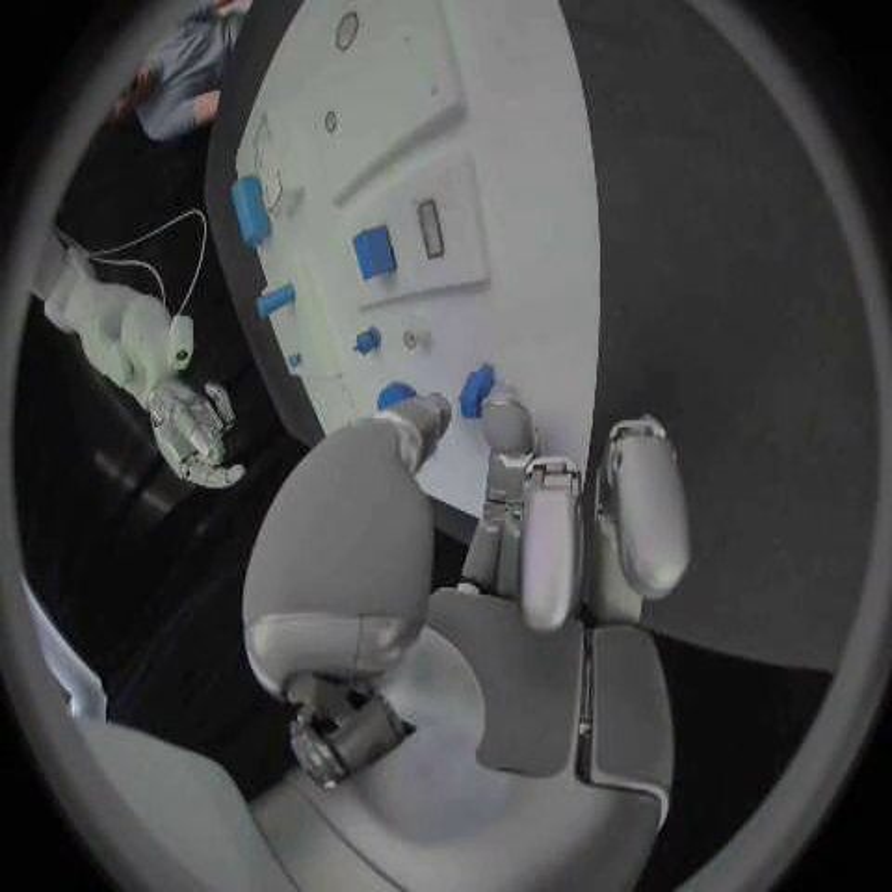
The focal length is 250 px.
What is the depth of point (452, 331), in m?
0.15
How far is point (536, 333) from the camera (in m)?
0.12
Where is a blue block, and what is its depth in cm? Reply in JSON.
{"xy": [372, 246], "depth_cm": 12.0}
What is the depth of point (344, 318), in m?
0.20
